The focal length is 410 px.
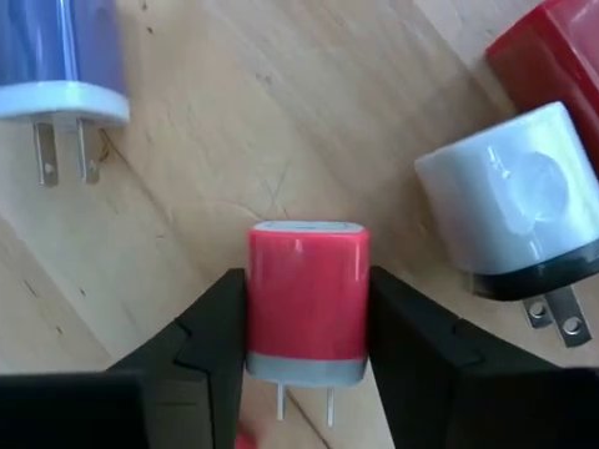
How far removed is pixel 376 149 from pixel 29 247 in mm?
112

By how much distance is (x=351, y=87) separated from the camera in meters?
0.110

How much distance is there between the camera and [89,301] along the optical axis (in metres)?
0.125

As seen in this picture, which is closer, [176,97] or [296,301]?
[296,301]

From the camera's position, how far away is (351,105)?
0.362ft

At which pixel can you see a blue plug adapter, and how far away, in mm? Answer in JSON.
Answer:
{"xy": [51, 56], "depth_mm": 88}

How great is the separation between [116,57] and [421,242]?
95 mm

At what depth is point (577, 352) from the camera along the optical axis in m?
0.113

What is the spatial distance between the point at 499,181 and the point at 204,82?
8.0cm

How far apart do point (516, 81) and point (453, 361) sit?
7.1 centimetres

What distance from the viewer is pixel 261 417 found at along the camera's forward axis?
12.4 centimetres

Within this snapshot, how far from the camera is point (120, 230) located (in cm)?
12.1

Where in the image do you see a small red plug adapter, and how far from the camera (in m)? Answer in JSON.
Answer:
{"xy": [306, 307], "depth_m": 0.091}

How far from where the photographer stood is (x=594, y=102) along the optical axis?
0.265 ft

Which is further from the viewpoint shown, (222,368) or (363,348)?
(363,348)

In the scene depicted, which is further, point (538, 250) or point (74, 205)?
point (74, 205)

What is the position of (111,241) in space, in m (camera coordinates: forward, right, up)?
(0.122, -0.058, -0.005)

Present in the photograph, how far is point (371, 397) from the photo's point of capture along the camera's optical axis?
0.120 m

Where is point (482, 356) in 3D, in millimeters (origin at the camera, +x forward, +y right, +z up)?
(63, 28, -20)
